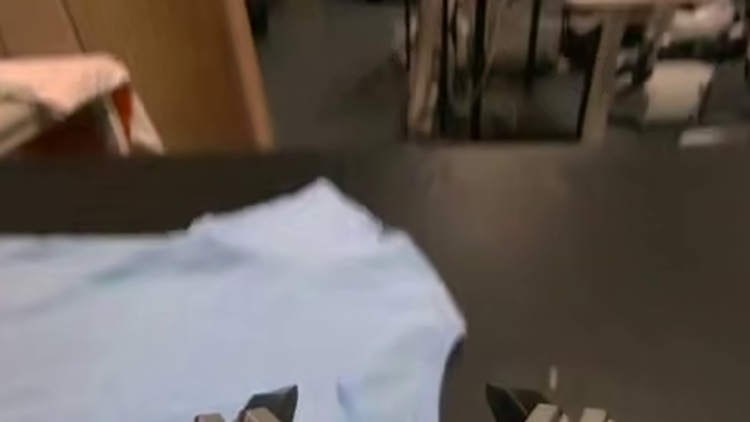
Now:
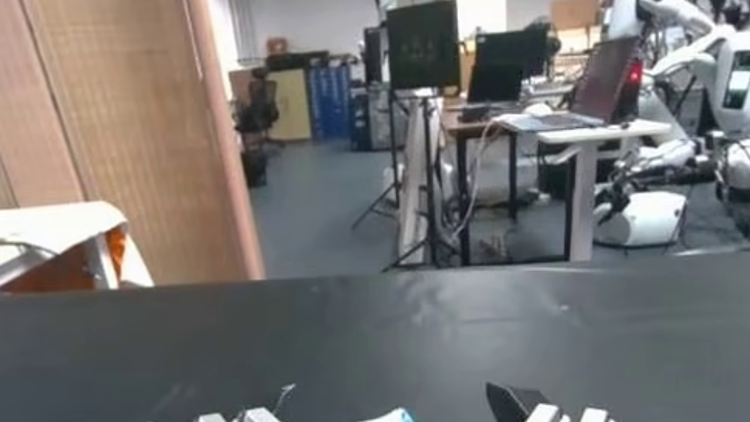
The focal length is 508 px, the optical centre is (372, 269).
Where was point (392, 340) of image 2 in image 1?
[403, 216]
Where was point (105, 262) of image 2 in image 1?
[115, 124]
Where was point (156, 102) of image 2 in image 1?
out of view
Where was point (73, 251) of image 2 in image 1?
[82, 112]
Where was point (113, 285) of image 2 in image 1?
[124, 148]
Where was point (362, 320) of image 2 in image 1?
[376, 195]
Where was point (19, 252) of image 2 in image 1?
[29, 111]
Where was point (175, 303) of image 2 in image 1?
[196, 171]
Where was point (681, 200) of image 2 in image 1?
[706, 74]
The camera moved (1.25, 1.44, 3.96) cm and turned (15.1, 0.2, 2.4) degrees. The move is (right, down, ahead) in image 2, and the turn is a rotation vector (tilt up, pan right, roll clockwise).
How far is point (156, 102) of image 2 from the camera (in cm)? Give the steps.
Match in image 1: out of view, so can't triangulate
Depth by eye ≈ 177.7 cm
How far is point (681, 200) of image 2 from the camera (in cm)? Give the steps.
Match in image 1: (706, 74)
Lens distortion: small
With the camera's turn undone = (706, 74) rotated by (-15.1, -0.2, -2.4) degrees = (677, 204)
Parallax in x = 677 - 681 = -4 px, too small to triangulate
Depth by eye ≈ 269.0 cm
